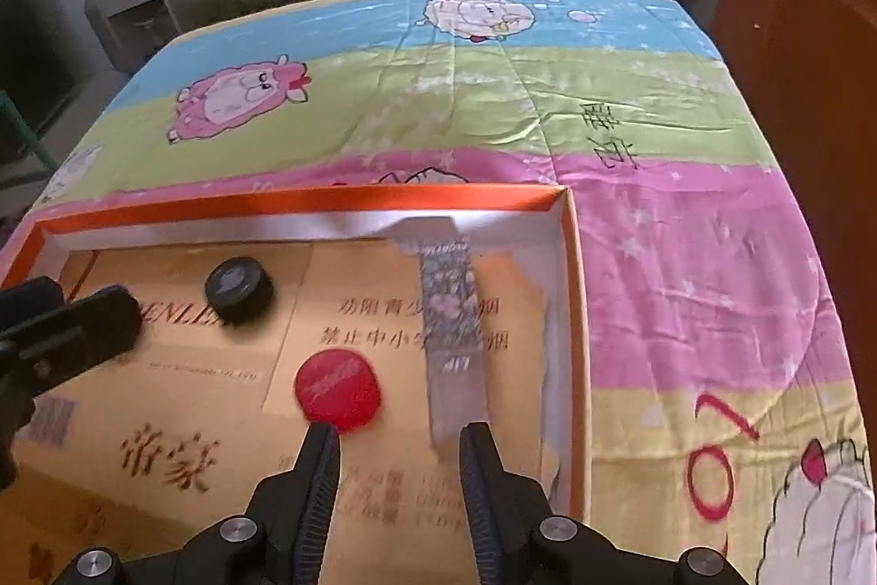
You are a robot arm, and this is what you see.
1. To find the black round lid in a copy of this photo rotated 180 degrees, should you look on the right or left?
right
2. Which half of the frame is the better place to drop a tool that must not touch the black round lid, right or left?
right
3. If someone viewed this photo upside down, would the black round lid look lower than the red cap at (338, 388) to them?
yes
